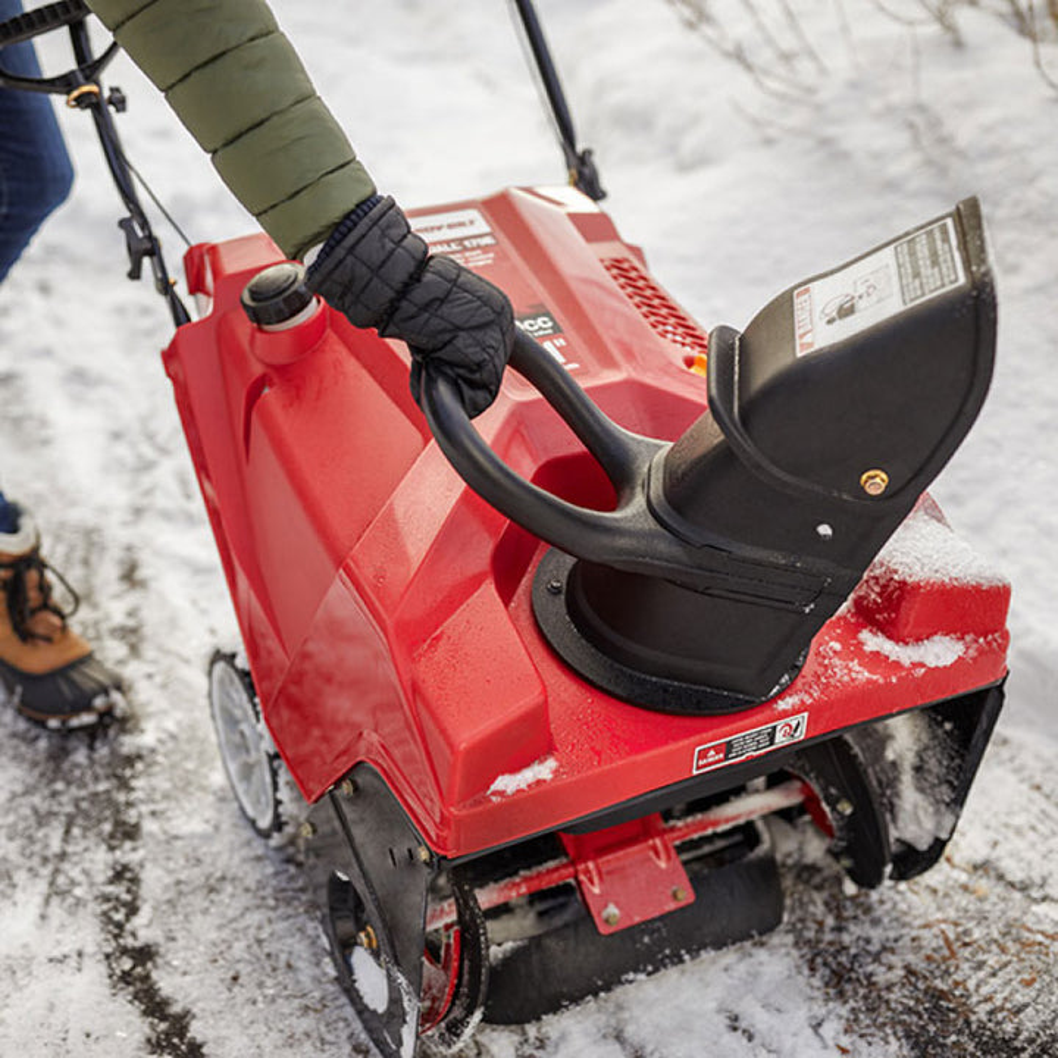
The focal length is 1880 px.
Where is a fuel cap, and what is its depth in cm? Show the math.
Position in the image: (276, 294)
Edges: (246, 313), (304, 275)
Apparent span = sqrt((304 - 246)**2 + (313 - 275)**2) = 69 px
Physical span ~ 5.9 cm
Distance = focal length * physical span / apparent span = 1880 * 5.9 / 69 = 160.8 cm
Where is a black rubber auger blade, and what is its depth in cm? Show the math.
Position in the image: (641, 945)
Edges: (485, 1007), (779, 883)
Apparent span = sqrt((779 - 485)**2 + (1007 - 883)**2) = 319 px
Physical span ~ 27.2 cm
Distance = focal length * physical span / apparent span = 1880 * 27.2 / 319 = 160.3 cm
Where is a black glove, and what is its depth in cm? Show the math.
Position in the image: (418, 301)
Edges: (335, 231), (501, 373)
Apparent span = sqrt((501 - 335)**2 + (373 - 231)**2) = 218 px
Physical span ~ 15.2 cm
Distance = focal length * physical span / apparent span = 1880 * 15.2 / 218 = 131.1 cm
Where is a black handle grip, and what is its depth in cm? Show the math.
Position in the image: (526, 494)
Edges: (426, 371), (638, 529)
Apparent span = sqrt((638 - 426)**2 + (529 - 371)**2) = 264 px
Physical span ~ 18.3 cm
Distance = focal length * physical span / apparent span = 1880 * 18.3 / 264 = 130.3 cm
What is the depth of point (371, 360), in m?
1.59
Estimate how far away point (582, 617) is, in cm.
143.6
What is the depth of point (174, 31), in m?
1.28
